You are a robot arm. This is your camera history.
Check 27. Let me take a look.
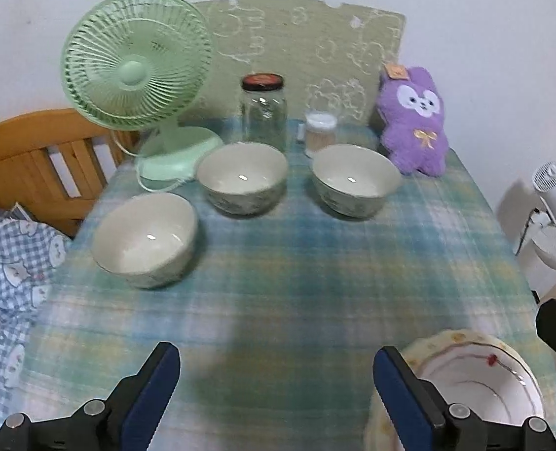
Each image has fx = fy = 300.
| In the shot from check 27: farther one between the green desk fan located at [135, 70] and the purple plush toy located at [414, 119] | purple plush toy |
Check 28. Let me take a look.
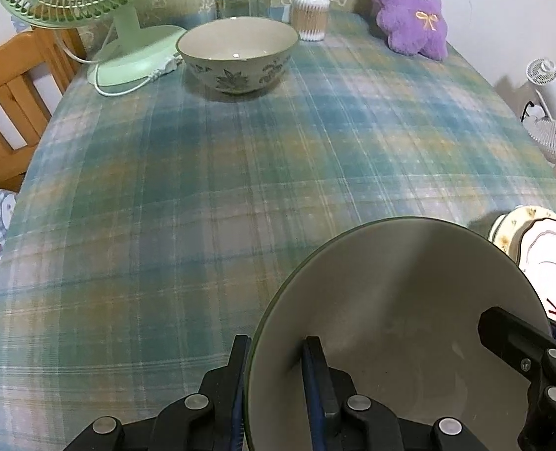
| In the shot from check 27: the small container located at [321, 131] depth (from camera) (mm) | 500 |
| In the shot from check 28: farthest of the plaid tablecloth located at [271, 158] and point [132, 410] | plaid tablecloth located at [271, 158] |
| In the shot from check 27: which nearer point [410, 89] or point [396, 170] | point [396, 170] |
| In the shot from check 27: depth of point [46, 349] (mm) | 267 |
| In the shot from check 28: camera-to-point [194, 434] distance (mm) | 61 |
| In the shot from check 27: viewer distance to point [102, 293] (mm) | 330 |
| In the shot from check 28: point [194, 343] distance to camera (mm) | 183 |
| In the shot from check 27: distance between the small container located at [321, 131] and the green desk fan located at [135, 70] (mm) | 312 |
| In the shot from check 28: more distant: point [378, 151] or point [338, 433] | point [378, 151] |
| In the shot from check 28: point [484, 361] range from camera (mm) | 109 |
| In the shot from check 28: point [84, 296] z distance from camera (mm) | 195 |
